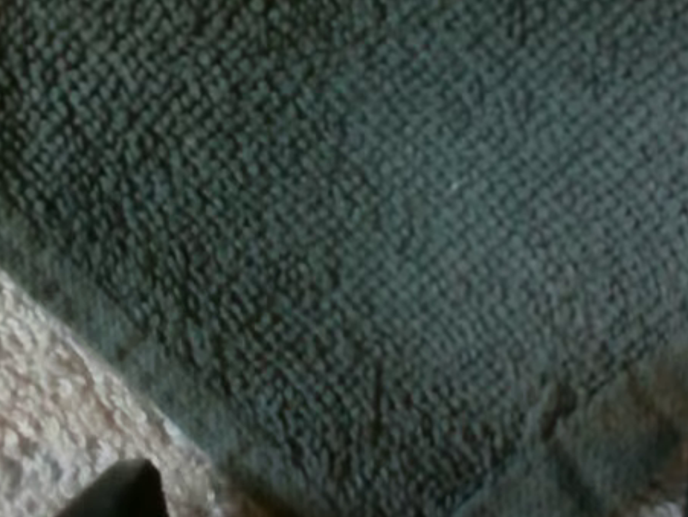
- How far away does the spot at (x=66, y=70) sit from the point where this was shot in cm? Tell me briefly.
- Maybe 11.3 cm.
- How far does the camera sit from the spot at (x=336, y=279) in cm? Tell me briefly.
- 11.4 cm, roughly.
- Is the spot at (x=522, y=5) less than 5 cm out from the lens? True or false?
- false
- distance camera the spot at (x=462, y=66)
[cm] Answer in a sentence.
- I'd estimate 11.0 cm.
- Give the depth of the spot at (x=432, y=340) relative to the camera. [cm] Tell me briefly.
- 11.5 cm, roughly.
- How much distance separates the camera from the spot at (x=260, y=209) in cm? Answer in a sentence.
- It's 11.4 cm away.
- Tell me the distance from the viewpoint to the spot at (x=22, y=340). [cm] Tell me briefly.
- Somewhere near 11.6 cm.
